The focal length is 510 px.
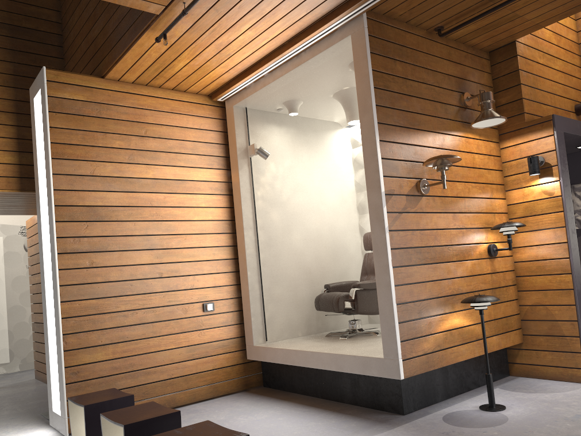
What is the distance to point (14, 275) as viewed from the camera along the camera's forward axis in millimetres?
7917

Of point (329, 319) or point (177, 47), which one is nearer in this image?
point (177, 47)

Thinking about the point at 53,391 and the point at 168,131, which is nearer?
the point at 53,391

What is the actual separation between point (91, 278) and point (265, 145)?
7.40 feet

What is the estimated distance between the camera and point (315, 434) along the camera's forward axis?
11.6 feet

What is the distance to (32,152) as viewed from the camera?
5.35m

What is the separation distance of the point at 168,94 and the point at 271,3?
1.77 meters

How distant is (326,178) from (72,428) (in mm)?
3674

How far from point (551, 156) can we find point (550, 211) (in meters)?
0.48

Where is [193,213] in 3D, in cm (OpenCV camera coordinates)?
(-96, -4, 505)

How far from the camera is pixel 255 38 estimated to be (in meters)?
4.20

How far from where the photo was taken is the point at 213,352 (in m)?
4.95

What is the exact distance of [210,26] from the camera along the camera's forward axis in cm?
396

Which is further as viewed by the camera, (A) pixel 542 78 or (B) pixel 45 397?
(B) pixel 45 397

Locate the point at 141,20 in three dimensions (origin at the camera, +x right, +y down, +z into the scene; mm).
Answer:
(-1131, -1493, 3949)

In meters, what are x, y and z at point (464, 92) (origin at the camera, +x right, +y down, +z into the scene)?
(1.55, -1.11, 4.58)

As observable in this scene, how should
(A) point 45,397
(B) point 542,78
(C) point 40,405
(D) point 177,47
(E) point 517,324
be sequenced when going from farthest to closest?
1. (A) point 45,397
2. (C) point 40,405
3. (B) point 542,78
4. (E) point 517,324
5. (D) point 177,47

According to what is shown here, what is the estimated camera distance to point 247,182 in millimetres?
5281

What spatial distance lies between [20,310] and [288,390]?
5194mm

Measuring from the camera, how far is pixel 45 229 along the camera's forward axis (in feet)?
14.7

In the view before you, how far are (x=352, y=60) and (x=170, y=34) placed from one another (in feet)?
5.00

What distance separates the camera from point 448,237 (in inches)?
163

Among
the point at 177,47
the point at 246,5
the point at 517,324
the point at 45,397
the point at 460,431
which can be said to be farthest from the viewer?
the point at 45,397
